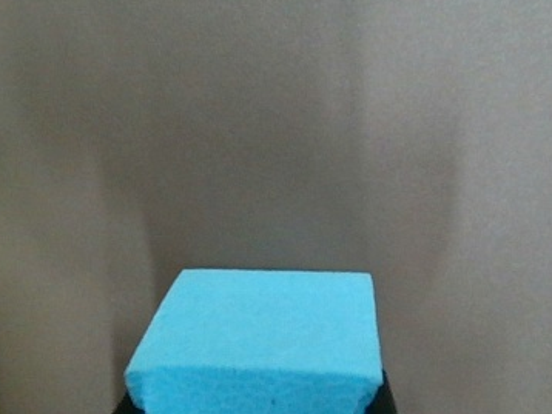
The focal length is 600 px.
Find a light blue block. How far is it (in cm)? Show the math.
Position in the image: (253, 374)
Opposite edges: (145, 412), (363, 412)
Size in pixels = 363 − 145 = 218 px
True size ≈ 4.9 cm
Depth = focal length × true size / size in pixels = 600 × 4.9 / 218 = 13.5 cm
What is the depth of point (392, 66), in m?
0.170
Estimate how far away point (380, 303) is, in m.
0.185
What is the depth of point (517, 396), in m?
0.188
